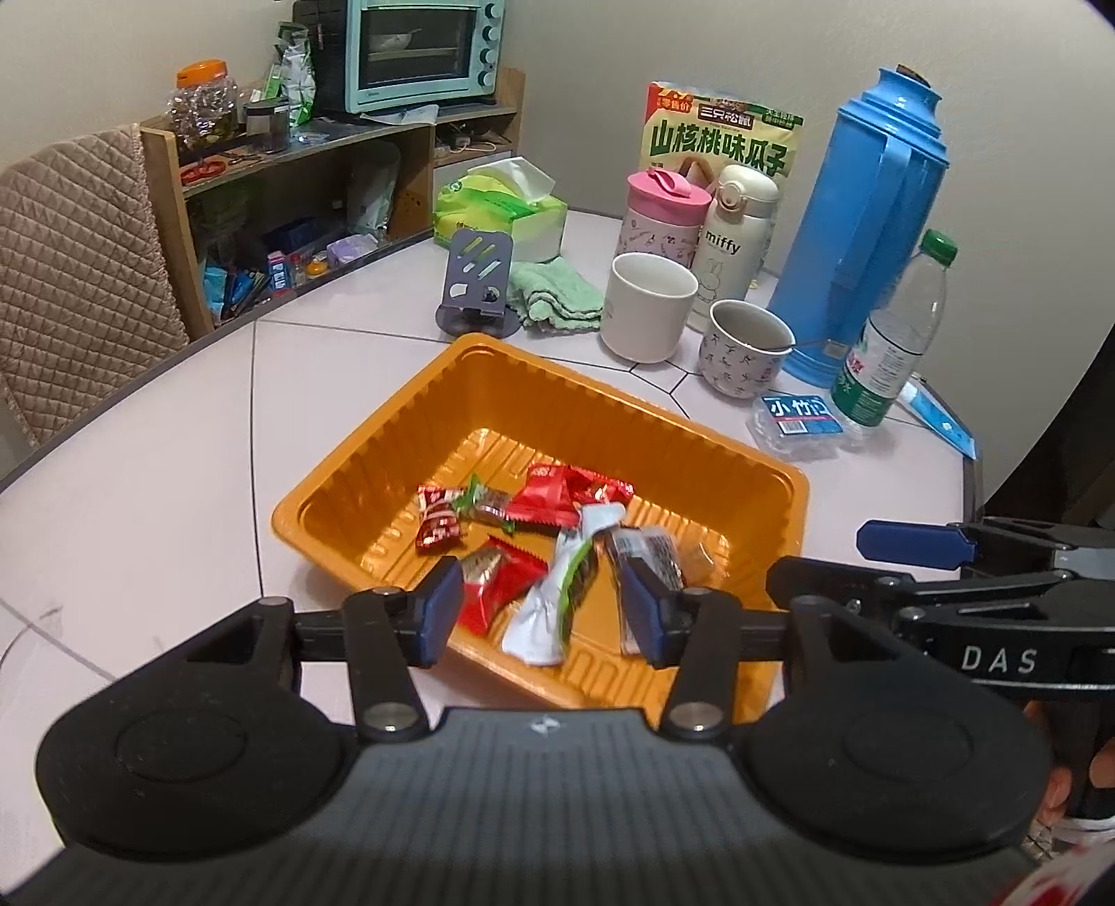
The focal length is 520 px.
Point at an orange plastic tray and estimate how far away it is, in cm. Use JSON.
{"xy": [489, 407], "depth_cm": 40.1}
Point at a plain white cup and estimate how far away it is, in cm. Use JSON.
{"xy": [648, 297], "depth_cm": 43.7}
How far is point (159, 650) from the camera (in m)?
0.24
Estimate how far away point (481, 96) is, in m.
1.14
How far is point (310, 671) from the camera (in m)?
0.26
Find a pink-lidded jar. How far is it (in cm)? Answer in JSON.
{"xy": [667, 209], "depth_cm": 48.7}
